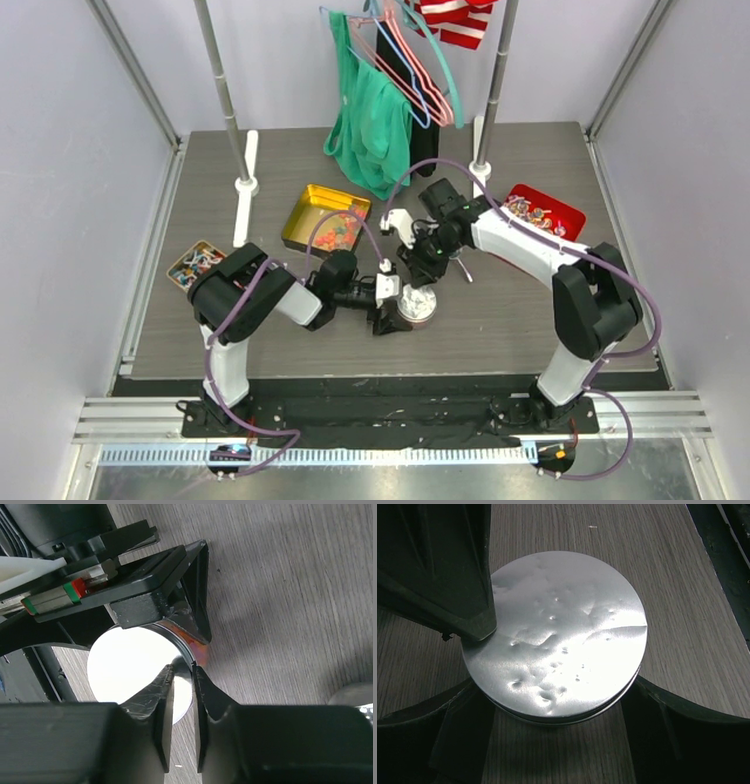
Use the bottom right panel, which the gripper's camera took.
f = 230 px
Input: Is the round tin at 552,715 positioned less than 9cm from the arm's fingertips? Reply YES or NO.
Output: YES
